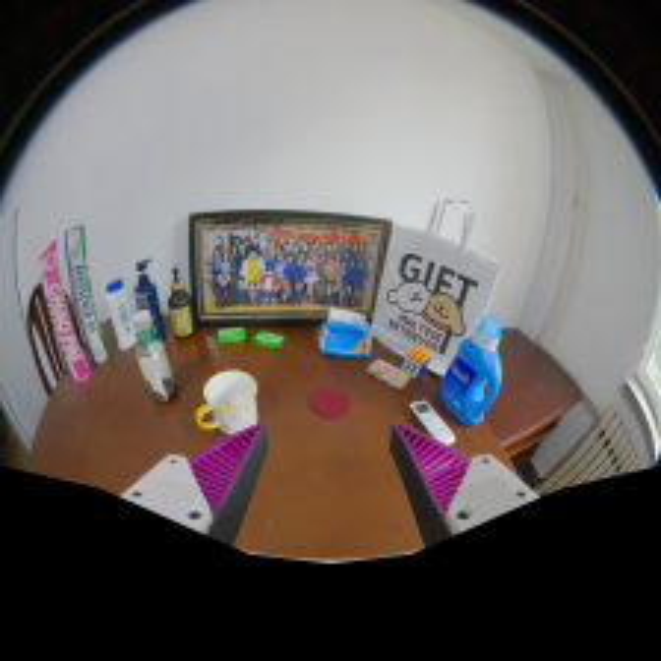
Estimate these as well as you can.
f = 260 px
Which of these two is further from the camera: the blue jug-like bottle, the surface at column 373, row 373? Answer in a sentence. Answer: That's the surface at column 373, row 373.
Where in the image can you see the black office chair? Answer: I can't tell, because I don't see any black office chair.
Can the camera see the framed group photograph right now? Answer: Yes
